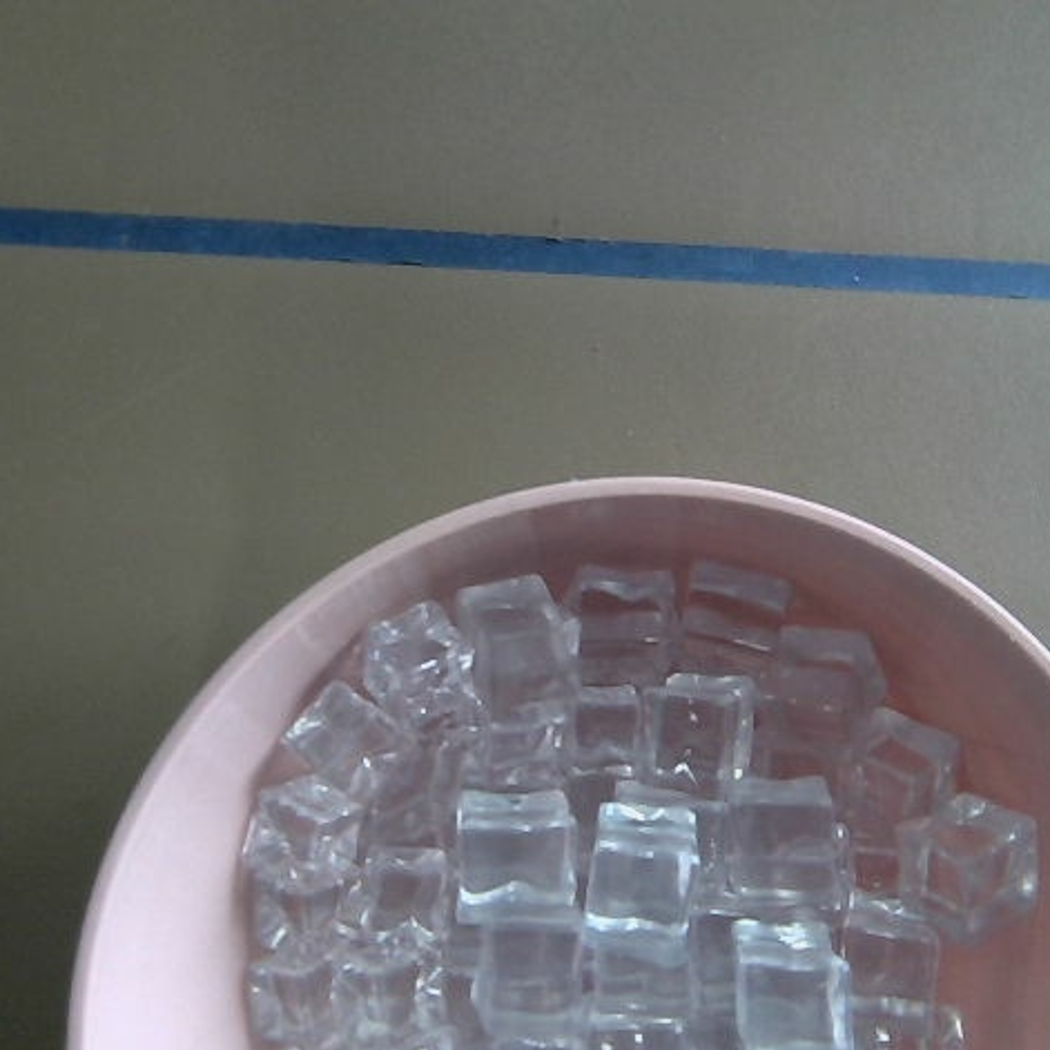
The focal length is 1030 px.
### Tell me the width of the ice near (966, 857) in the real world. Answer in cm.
Roughly 2.9 centimeters.

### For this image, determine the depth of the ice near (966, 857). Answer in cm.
Roughly 22.8 centimeters.

